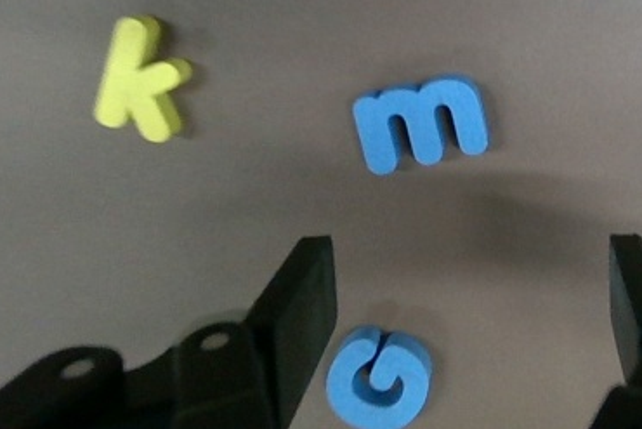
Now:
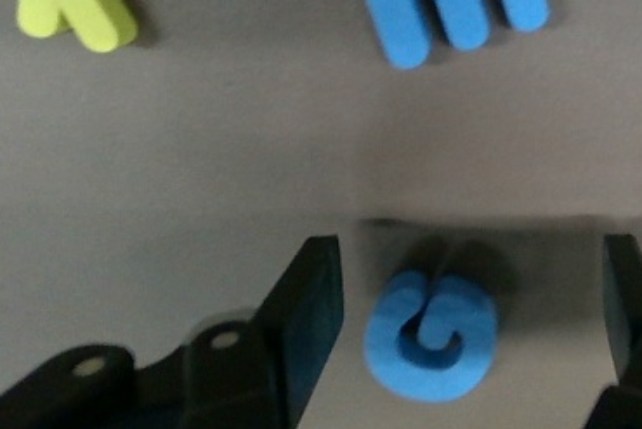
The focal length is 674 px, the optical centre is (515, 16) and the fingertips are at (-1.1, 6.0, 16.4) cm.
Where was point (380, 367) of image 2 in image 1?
[338, 401]
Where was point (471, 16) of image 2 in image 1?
[431, 140]
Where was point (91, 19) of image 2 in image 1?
[150, 117]
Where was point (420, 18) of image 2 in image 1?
[394, 138]
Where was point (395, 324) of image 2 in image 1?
[353, 368]
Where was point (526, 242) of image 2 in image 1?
[460, 310]
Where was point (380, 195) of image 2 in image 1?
[350, 266]
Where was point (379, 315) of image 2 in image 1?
[340, 359]
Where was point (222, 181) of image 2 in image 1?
[230, 244]
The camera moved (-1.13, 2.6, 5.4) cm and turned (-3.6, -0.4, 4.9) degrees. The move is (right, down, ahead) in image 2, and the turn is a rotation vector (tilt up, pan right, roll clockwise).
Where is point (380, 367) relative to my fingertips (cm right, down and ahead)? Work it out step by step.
Same point in image 1: (338, 401)
Lens distortion: small
With the camera's turn undone = (338, 401) rotated by (3.6, 0.4, -4.9) degrees = (379, 359)
Disparity in y = 359 - 367 = -8 px, too small to triangulate
Estimated depth: about 16.2 cm
Right of the camera = (x - centre x) * depth / focal length = (380 - 515) * 16.2 / 674 = -3.2 cm
Down from the camera = (y - centre y) * depth / focal length = (367 - 16) * 16.2 / 674 = 8.4 cm
Offset = (right, down, depth) - fingertips = (-3.2, 8.4, 16.2) - (-1.1, 6.0, 16.4) = (-2.1, 2.4, -0.2) cm
Would closing now pinch that exact spot? no
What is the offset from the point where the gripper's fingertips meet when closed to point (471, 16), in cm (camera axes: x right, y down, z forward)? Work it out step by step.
Same point in image 1: (431, 140)
Lens distortion: small
With the camera's turn undone = (431, 140) rotated by (3.6, 0.4, -4.9) degrees = (446, 103)
Disparity in y = 103 - 16 = 87 px
Pixels from centre = 103 - 16 = 87 px
Depth = (focal length * move down - pixels from centre * move ahead) / disparity = (674 * 2.6 - 87 * 5.4) / 87 = (1752.4 - 469.8) / 87 = 1282.6 / 87 = 14.7 cm
Right of the camera = (x - centre x) * depth / focal length = (471 - 515) * 14.7 / 674 = -1.0 cm
Down from the camera = (y - centre y) * depth / focal length = (16 - 16) * 14.7 / 674 = 0.0 cm
Offset = (right, down, depth) - fingertips = (-1.0, 0.0, 14.7) - (-1.1, 6.0, 16.4) = (0.1, -6.0, -1.7) cm
Would closing now pinch that exact spot? no
